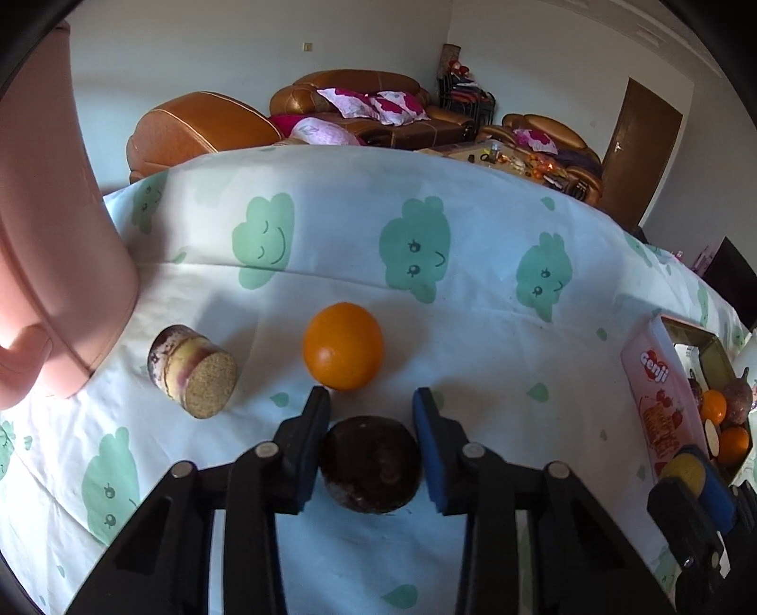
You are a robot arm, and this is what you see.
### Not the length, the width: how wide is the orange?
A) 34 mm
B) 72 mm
A

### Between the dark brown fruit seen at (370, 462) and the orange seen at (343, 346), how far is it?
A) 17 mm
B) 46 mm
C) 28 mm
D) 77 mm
B

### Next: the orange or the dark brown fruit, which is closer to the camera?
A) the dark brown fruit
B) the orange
A

